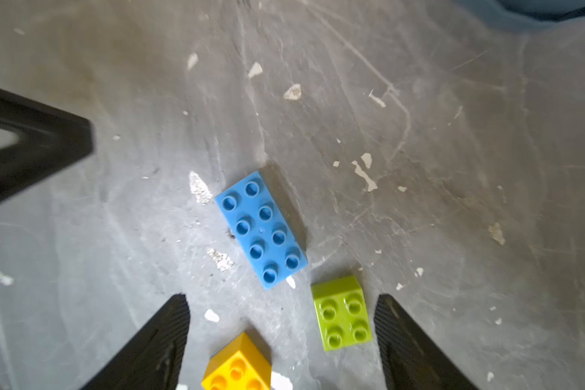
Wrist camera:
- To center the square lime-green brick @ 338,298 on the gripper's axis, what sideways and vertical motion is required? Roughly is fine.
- Go 4 cm to the right and 5 cm down.
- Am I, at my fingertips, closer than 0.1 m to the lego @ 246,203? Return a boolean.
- True
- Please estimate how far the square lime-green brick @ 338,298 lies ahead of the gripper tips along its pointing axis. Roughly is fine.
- 4 cm in the pointing direction.
